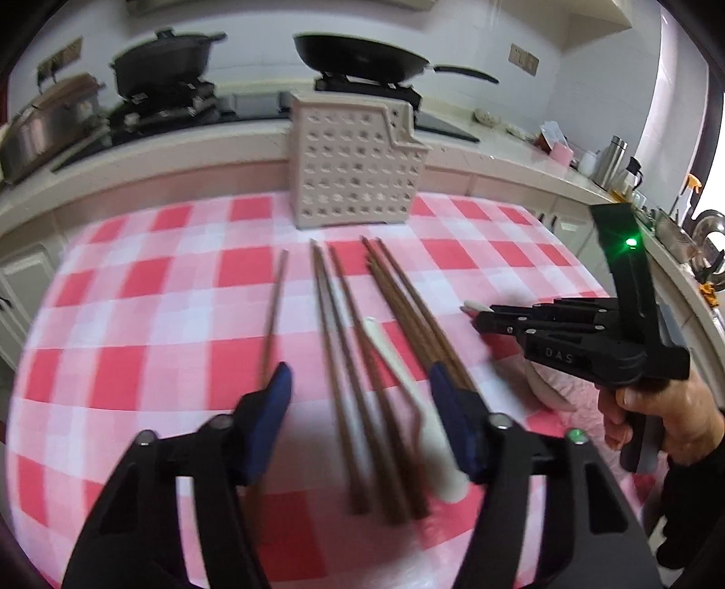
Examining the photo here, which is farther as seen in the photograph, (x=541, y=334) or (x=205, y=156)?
(x=205, y=156)

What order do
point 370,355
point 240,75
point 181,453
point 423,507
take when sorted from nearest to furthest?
point 181,453
point 423,507
point 370,355
point 240,75

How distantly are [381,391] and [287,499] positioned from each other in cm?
9.6

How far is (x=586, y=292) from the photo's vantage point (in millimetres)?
325

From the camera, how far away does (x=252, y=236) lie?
289mm

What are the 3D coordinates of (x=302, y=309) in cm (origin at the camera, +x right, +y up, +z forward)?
(-4.9, -0.9, 22.7)

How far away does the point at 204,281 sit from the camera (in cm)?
23.1

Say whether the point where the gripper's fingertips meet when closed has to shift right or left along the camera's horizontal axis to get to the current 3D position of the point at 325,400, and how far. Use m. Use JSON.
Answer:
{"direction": "left", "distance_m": 0.024}

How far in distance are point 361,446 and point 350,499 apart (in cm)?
3.6

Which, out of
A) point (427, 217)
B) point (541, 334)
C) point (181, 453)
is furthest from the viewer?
point (427, 217)

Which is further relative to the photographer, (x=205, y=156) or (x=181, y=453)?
(x=205, y=156)

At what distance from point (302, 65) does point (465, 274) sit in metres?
0.821

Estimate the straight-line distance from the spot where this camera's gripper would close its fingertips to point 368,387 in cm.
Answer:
6.2

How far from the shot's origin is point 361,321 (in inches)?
8.91

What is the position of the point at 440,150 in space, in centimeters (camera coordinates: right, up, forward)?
(11.5, 21.7, 35.7)

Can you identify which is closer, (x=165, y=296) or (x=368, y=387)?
(x=368, y=387)

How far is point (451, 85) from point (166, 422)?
1166mm

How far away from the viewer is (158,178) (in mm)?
278

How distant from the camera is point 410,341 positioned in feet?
0.711

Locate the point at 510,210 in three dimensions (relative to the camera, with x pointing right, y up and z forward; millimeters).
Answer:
(291, 171, 471)

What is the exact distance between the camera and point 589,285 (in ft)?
1.119

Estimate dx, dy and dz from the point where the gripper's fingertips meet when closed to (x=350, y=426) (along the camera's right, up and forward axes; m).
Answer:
(-0.006, -0.046, 0.034)

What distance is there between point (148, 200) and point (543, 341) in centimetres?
47.3

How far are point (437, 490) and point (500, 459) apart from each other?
0.107 metres

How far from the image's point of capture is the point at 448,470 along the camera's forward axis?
14.3 centimetres

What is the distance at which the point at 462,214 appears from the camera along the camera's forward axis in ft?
1.331

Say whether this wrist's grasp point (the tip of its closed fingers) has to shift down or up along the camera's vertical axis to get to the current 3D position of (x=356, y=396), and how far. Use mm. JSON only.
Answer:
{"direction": "down", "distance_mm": 31}
